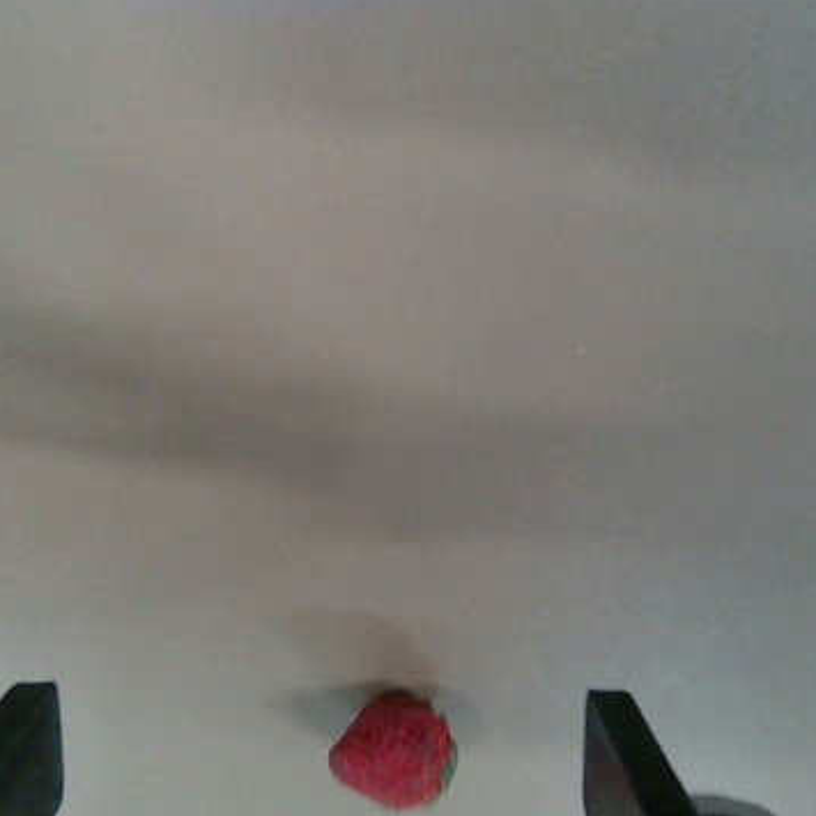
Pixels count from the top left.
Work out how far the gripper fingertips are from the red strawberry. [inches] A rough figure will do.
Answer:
approx. 4 inches
